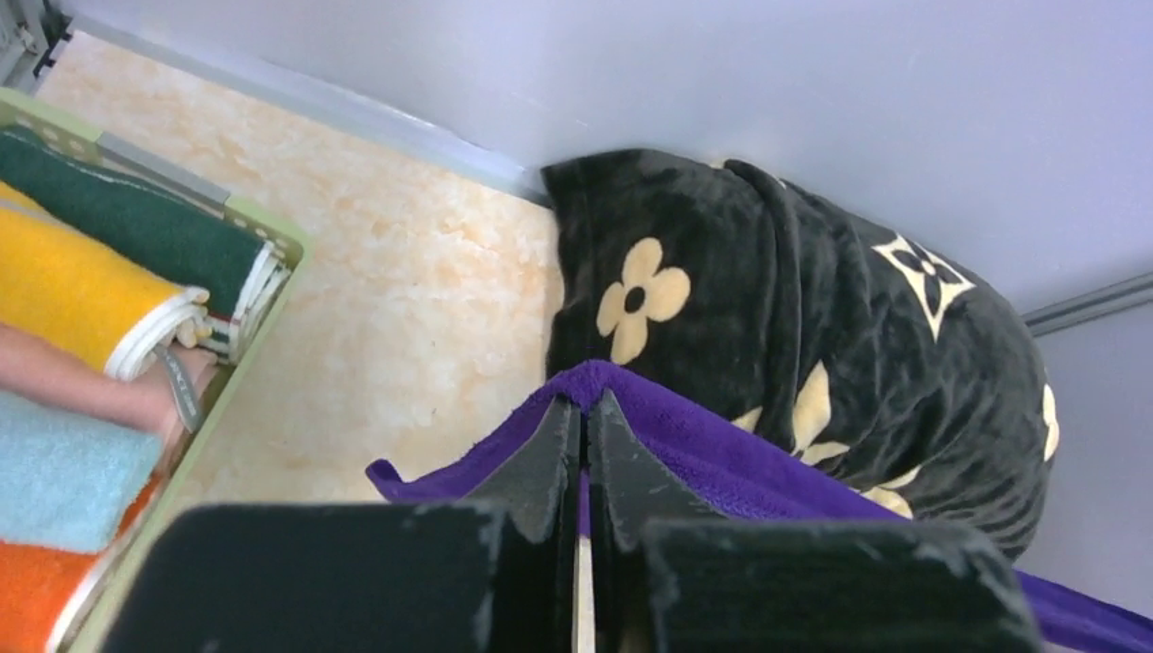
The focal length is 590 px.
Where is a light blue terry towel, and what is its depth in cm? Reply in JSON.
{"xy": [78, 461], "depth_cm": 27.8}
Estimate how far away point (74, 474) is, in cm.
27.7
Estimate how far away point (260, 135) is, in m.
0.514
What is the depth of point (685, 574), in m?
0.032
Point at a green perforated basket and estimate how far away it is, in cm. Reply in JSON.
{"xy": [65, 132], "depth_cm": 36.7}
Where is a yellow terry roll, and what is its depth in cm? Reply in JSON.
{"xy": [86, 299], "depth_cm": 31.4}
